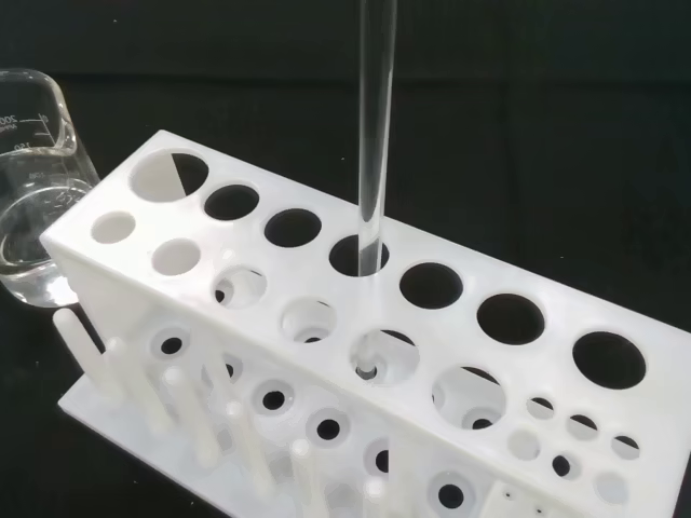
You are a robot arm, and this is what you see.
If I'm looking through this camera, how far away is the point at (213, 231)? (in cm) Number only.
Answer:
24.5
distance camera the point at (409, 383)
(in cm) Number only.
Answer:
20.0
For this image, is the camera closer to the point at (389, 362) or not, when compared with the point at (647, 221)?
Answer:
yes
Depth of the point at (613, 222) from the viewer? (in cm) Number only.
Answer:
35.8
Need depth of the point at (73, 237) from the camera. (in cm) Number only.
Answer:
24.7
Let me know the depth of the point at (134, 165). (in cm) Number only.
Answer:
27.0
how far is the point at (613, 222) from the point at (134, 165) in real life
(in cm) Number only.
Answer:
24.7
